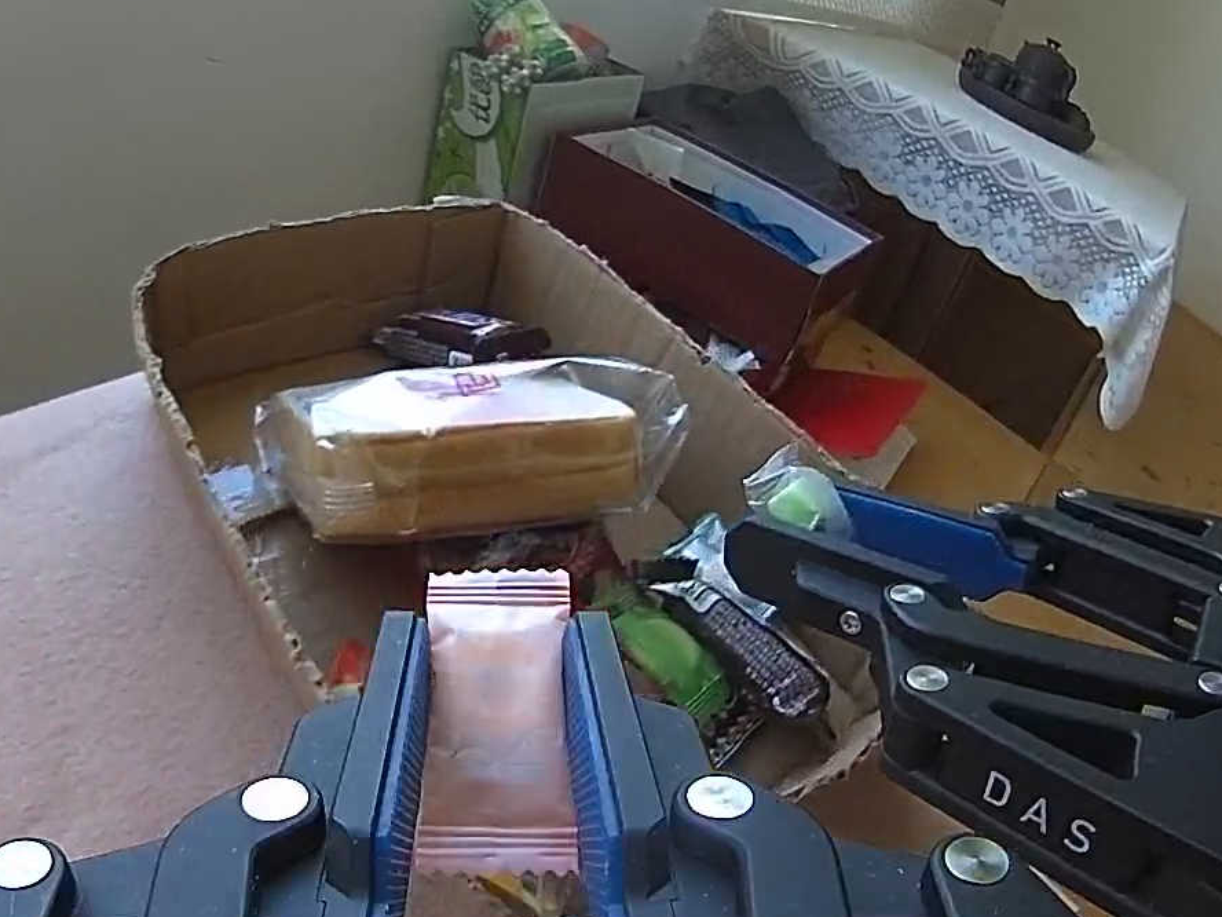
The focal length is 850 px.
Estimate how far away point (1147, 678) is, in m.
0.102
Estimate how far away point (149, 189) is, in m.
0.684
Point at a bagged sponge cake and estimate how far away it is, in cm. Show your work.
Position in the image: (409, 452)
Endpoints: (467, 368), (479, 531)
Size in the image = sqrt((479 - 467)^2 + (531 - 368)^2) = 163 px
Physical size: about 4.6 cm
Distance = focal length * physical size / size in the image = 850 * 4.6 / 163 = 24.0 cm
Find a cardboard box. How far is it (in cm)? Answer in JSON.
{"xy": [607, 185], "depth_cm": 80.0}
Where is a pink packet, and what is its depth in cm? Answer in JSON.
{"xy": [493, 788], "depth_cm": 10.4}
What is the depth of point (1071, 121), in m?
0.979
